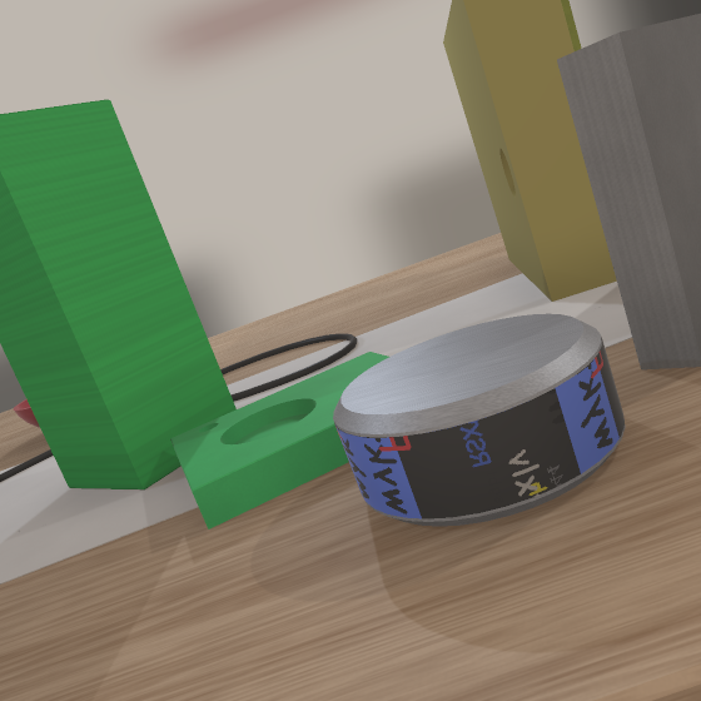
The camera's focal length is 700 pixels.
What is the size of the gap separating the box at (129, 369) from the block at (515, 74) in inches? 7.2
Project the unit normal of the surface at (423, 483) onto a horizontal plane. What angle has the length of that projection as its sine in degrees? 90
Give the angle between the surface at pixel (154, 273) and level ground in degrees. 90
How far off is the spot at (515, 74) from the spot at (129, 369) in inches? 9.6
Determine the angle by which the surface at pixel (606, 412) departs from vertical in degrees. 0
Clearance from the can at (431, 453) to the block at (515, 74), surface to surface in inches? 5.8
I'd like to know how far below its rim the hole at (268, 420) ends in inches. 0.3
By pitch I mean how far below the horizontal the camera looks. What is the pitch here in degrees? 12
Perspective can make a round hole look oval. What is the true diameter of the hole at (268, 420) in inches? 1.7
